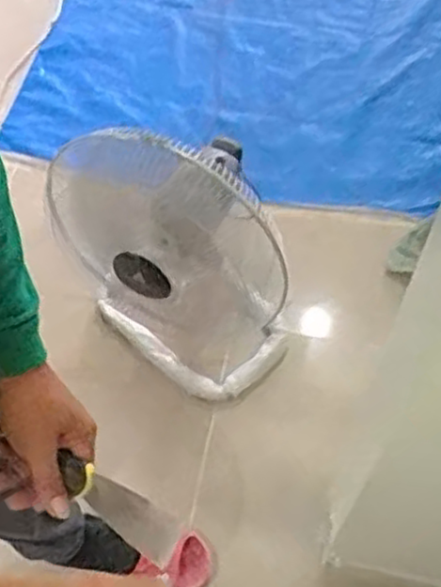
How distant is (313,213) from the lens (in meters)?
1.840

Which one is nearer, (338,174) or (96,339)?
(96,339)

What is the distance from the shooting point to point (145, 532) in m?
0.591

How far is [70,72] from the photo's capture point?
2044 mm

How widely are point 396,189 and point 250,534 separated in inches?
34.58

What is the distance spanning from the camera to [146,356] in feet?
5.104

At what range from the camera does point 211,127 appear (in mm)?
1927

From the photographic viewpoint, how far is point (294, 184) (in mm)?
1878

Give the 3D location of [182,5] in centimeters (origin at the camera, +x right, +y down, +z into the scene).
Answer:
(-11.1, -84.0, 219.0)

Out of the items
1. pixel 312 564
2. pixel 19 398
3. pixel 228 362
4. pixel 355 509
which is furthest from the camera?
pixel 228 362

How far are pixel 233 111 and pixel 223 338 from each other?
663 millimetres

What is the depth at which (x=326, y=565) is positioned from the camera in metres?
1.325

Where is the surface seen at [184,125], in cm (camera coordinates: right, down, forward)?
(-9.3, -43.5, 193.2)

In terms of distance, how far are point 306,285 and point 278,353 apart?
31.0cm

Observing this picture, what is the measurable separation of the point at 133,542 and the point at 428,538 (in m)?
0.934

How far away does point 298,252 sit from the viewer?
183.3cm

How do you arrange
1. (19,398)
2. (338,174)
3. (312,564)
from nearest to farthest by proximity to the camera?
(19,398) < (312,564) < (338,174)

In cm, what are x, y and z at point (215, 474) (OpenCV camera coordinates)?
(-1.0, 36.9, 147.8)

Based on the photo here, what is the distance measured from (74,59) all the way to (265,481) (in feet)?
4.298

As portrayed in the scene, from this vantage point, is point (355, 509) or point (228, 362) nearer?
point (355, 509)

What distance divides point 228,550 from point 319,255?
29.95 inches

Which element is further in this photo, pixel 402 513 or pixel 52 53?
pixel 52 53

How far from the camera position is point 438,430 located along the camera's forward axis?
4.348ft
